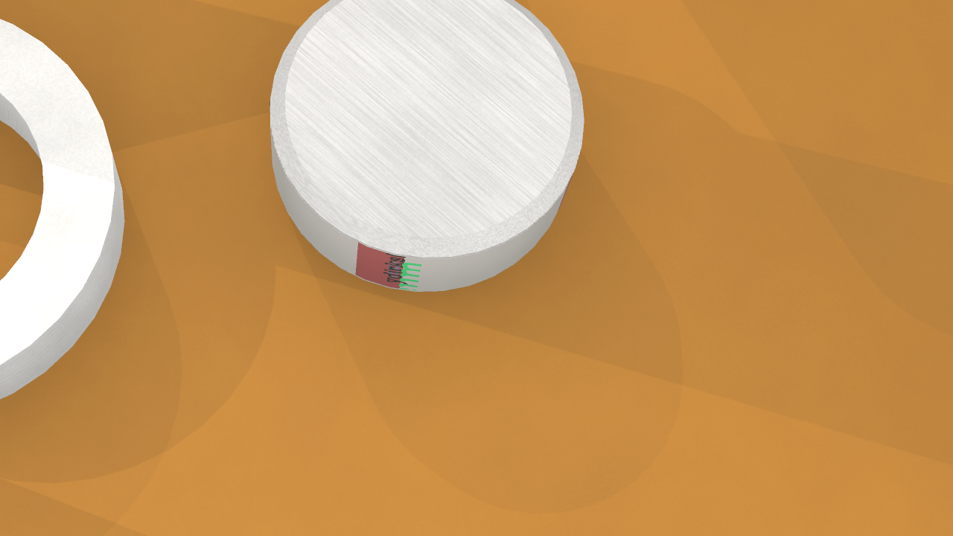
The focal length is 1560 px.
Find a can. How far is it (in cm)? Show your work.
Position in the image: (424, 137)
Edges: (272, 145), (581, 145)
Apparent size = 581 - 272 = 309 px
Physical size ≈ 8.3 cm
Distance = focal length · physical size / apparent size = 1560 · 8.3 / 309 = 41.9 cm
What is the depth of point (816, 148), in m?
0.465
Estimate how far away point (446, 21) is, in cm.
42.8
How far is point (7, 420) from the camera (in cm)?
41.3
